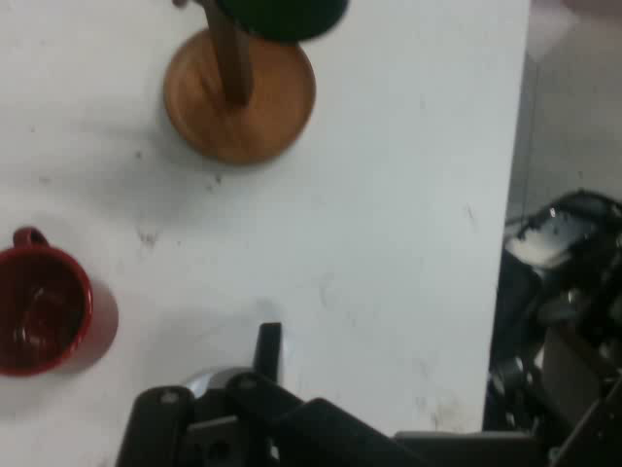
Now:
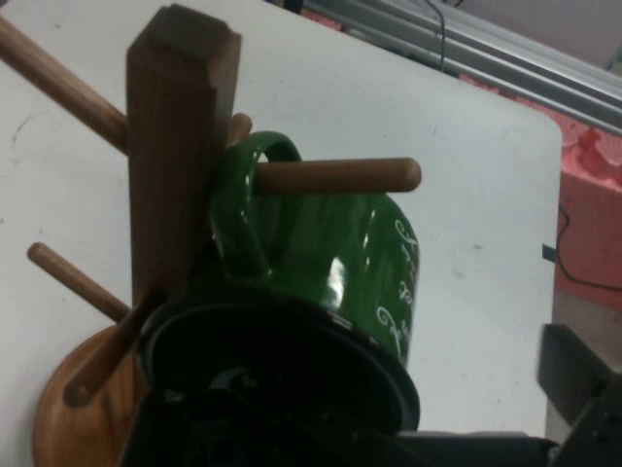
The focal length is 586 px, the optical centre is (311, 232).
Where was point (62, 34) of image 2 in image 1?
out of view
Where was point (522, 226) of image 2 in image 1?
out of view
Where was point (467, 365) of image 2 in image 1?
[461, 22]
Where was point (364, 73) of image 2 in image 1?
out of view
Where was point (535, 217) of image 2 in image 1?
out of view
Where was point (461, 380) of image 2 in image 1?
[455, 34]
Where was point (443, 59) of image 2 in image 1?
out of view
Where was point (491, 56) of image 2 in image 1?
out of view
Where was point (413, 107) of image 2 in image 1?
out of view
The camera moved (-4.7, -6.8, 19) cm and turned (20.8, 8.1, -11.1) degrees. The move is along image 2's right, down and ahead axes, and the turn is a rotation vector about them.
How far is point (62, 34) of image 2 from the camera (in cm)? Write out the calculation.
Match in image 1: out of view, so can't triangulate
Estimated depth ≈ 60.4 cm
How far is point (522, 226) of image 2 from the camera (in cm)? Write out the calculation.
Match in image 1: out of view, so can't triangulate
Estimated depth ≈ 59.9 cm
